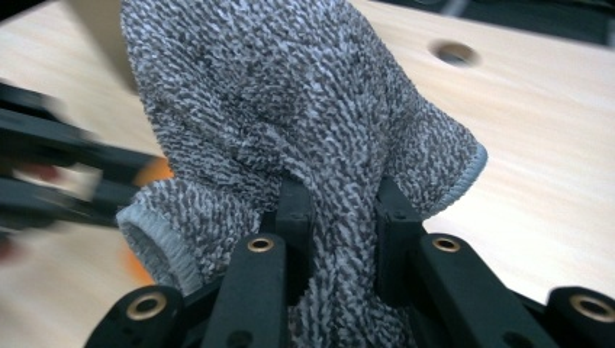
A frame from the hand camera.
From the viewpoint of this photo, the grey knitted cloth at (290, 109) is 9 cm away.
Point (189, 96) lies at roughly 9 cm from the camera.
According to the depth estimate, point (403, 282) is 8 cm from the camera.
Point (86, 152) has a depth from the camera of 14 cm.
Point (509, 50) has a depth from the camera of 37 cm.
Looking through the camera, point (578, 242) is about 22 cm away.
